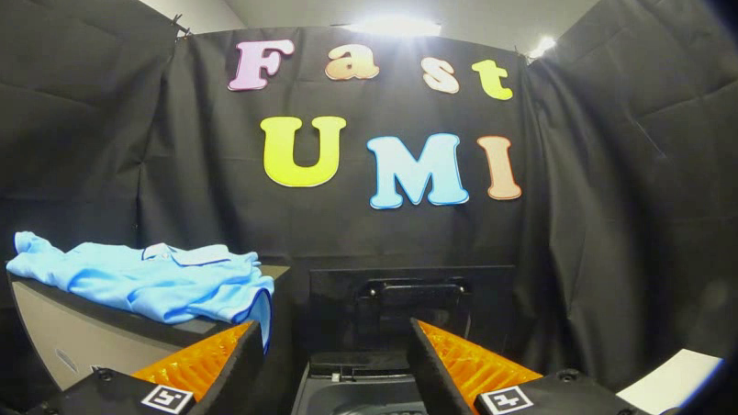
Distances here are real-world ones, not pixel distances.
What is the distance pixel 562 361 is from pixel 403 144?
1.139 meters

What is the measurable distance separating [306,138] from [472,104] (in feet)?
2.420

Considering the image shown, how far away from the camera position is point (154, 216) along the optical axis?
89.0 centimetres

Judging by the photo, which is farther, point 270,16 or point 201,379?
point 270,16

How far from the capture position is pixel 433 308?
46.7 centimetres

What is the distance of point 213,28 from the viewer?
1826mm

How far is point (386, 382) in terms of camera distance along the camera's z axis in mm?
423

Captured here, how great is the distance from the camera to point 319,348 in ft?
1.495

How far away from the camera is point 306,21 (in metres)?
2.505

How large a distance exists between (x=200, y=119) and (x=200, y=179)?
289 mm

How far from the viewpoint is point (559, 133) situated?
112.4 cm

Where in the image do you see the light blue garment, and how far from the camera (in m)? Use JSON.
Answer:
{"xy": [152, 283], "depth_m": 0.218}

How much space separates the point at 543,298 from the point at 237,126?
1473 millimetres

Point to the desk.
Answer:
(88, 337)

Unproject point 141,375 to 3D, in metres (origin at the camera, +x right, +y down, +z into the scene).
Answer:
(-0.082, 0.072, 0.069)

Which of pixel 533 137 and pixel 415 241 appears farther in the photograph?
pixel 533 137

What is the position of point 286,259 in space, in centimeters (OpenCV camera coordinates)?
(-28.4, 20.8, 100.6)

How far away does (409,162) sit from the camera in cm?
108.6

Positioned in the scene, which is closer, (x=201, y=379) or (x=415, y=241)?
(x=201, y=379)
